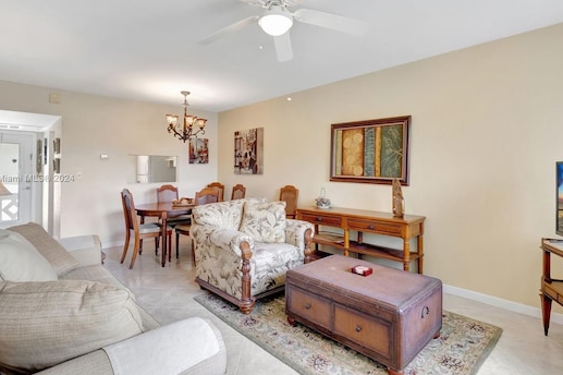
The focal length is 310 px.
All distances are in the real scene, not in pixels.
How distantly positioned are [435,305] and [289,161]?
10.1ft

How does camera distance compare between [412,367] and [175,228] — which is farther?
[175,228]

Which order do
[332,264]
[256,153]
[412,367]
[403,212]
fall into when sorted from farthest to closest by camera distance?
1. [256,153]
2. [403,212]
3. [332,264]
4. [412,367]

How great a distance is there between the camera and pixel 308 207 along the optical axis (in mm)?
4250

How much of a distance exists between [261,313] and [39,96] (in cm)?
440

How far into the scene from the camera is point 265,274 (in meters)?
2.88

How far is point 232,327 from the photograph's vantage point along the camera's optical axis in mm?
2501

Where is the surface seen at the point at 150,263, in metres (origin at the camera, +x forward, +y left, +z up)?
(4.17, 1.76, -1.01)

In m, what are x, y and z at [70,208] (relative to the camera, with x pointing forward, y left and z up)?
(4.68, 3.20, -0.32)

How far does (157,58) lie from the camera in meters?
3.26

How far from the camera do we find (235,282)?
2765 mm

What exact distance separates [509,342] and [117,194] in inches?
211

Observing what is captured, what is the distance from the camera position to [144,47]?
2968 mm

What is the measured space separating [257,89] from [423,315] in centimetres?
367

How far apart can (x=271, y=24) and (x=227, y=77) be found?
2119 mm

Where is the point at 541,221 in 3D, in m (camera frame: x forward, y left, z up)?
(2.64, -2.24, -0.29)

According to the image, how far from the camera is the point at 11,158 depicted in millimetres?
6060

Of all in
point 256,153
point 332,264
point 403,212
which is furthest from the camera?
point 256,153

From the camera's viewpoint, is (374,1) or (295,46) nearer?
(374,1)

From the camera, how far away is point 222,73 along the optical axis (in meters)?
3.78

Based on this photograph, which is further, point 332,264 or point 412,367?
point 332,264

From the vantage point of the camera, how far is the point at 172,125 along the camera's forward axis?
427 cm

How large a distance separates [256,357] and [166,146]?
448 cm
